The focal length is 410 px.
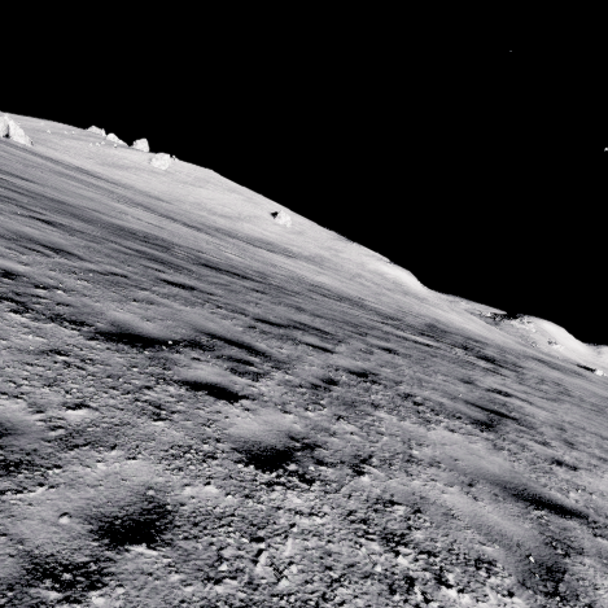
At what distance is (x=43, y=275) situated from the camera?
5.24 m

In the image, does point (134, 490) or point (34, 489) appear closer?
point (34, 489)

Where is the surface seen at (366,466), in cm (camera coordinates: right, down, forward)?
(53, 144, 382)

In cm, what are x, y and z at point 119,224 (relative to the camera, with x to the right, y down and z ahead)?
(-699, -299, 1498)

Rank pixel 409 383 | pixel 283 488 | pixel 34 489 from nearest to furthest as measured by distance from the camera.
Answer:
pixel 34 489, pixel 283 488, pixel 409 383

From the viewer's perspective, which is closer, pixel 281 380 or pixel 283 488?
pixel 283 488

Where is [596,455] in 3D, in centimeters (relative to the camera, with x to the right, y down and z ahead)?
(556, 289, 866)

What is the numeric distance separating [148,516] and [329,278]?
117ft

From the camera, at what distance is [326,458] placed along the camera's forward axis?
3.63 m

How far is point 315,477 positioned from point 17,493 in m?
2.03

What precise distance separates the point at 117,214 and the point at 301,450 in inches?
730

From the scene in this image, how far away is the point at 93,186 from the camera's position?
3167cm

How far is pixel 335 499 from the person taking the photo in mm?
3061

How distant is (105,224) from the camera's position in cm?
1327

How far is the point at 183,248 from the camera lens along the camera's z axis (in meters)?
15.9

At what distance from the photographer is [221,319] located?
694 centimetres

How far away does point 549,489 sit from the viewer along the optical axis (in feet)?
17.6

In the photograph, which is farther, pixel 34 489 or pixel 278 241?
pixel 278 241

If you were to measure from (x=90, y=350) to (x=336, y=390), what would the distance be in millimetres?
3209

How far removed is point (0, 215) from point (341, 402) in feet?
25.3

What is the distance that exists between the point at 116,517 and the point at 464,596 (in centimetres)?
211

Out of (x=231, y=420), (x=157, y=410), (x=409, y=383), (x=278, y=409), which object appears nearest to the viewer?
(x=157, y=410)
